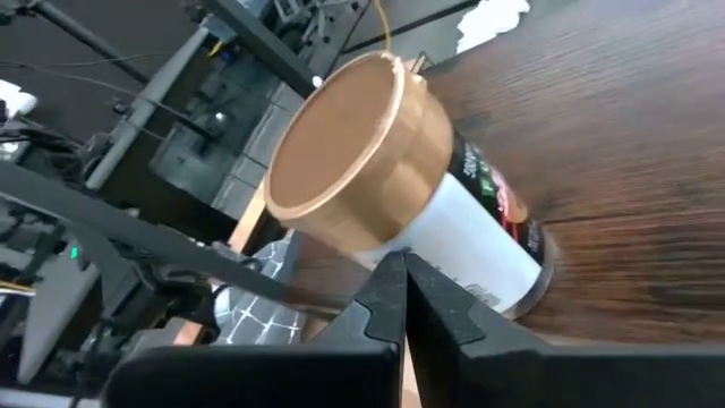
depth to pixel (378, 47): 260.9 centimeters
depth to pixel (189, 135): 349.7 centimeters
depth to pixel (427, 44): 214.6 centimeters
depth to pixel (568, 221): 16.4 centimeters
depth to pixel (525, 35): 24.0 centimeters
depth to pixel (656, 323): 12.6 centimeters
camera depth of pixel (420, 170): 10.7 centimeters
